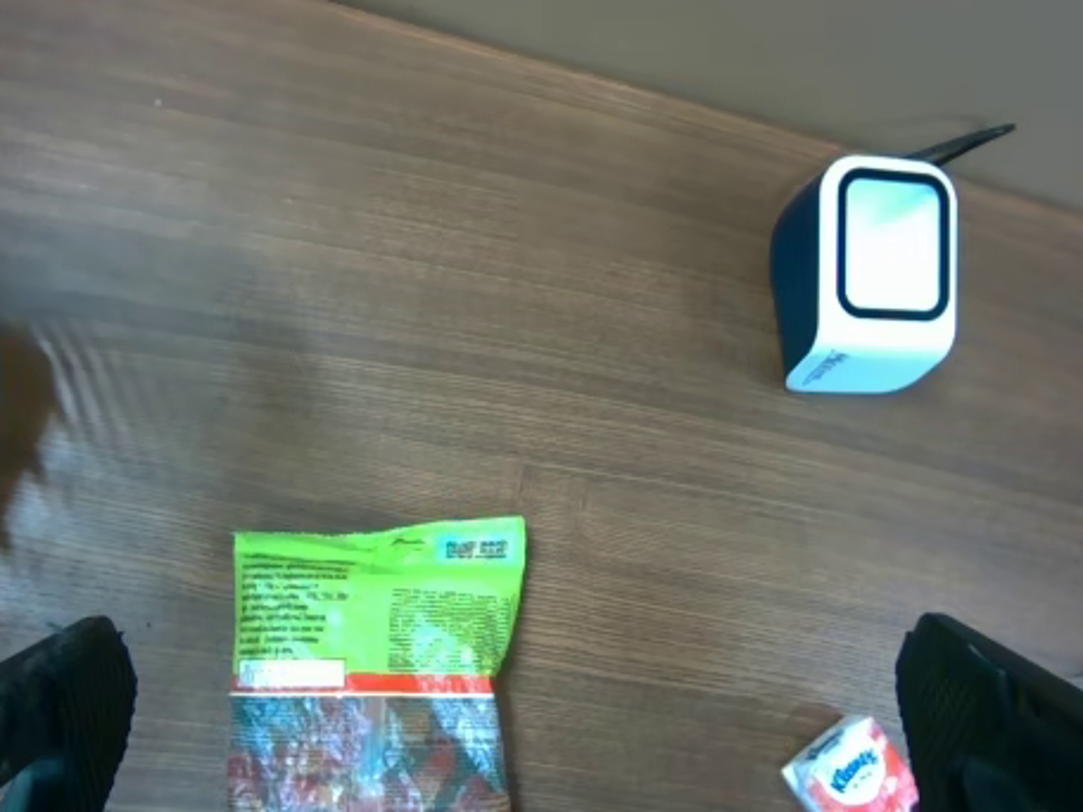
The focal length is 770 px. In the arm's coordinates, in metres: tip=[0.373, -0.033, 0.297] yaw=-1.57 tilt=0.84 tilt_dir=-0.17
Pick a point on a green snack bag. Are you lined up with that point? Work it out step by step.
Green snack bag: at (381, 649)
Where the gripper would land if lowered straight down: (397, 677)
Gap right in the image ≈ -0.008 m
Gap up in the image ≈ 0.012 m
Image right, in the arm's axes = (cos(yaw), sin(yaw)) = (cos(-1.57), sin(-1.57)) = (0.001, -1.000)
Image up, in the arm's axes = (-sin(yaw), cos(yaw)) = (1.000, 0.001)
Move = gap right × image right + gap up × image up = -0.008 × (0.001, -1.000) + 0.012 × (1.000, 0.001) = (0.012, 0.008) m
Goal = tip + move = (0.373, -0.033) + (0.012, 0.008) = (0.385, -0.025) m
Length of the move = √(0.012² + 0.008²) = 0.014 m
Lined up (within 0.02 m)? 0.014 < 0.02, so yes
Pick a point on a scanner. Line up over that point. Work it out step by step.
Scanner: at (872, 271)
Where the gripper would land if lowered straight down: (397, 677)
Gap right in the image ≈ 0.247 m
Gap up in the image ≈ 0.213 m
Image right, in the arm's axes = (cos(yaw), sin(yaw)) = (cos(-1.57), sin(-1.57)) = (0.001, -1.000)
Image up, in the arm's axes = (-sin(yaw), cos(yaw)) = (1.000, 0.001)
Move = gap right × image right + gap up × image up = 0.247 × (0.001, -1.000) + 0.213 × (1.000, 0.001) = (0.213, -0.247) m
Goal = tip + move = (0.373, -0.033) + (0.213, -0.247) = (0.586, -0.280) m
Length of the move = √(0.213² + (-0.247)²) = 0.326 m
Lined up already (within 0.02 m)? 0.326 ≥ 0.02, so no
